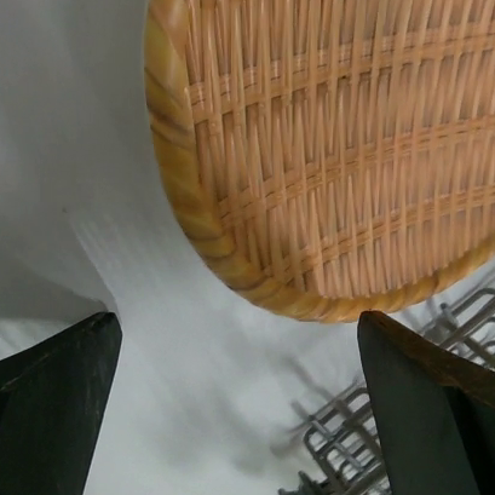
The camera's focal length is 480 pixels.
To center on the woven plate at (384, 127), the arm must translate right.
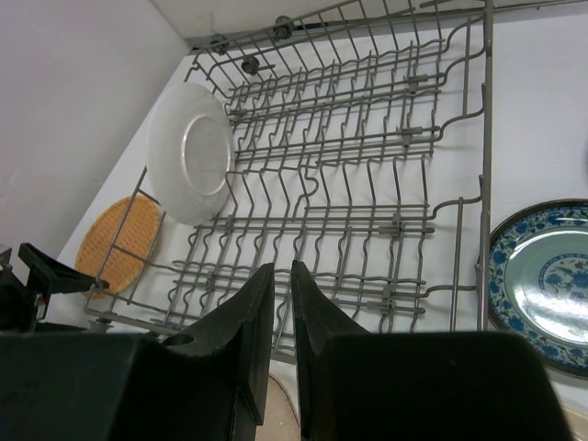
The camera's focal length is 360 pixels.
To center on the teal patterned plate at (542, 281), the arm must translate right.
